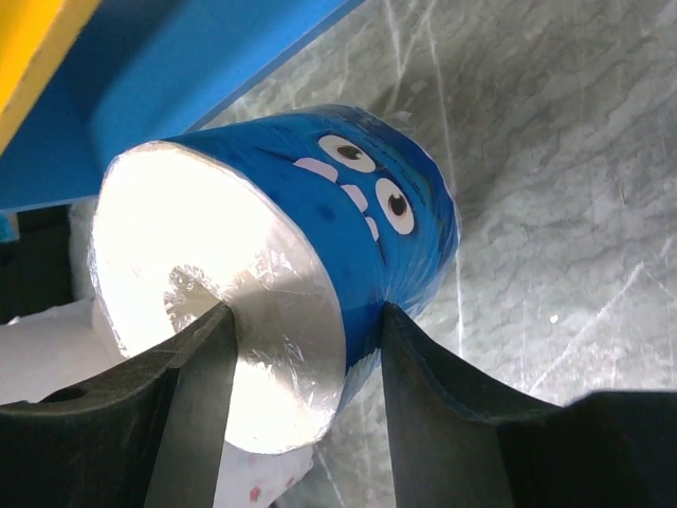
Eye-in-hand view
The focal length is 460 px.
[request] What's the depth to the point at <24, 191>? Answer in cm.
[reply] 38
[request] Given the point at <136, 109> and the point at <151, 198>, return the one farther from the camera.
[reply] point at <136, 109>
[request] Camera-to-blue roll at <367, 211> range? Answer in cm.
[reply] 14
[request] Which lies at the greater depth: the point at <117, 253> or the point at <583, 38>?
[reply] point at <583, 38>
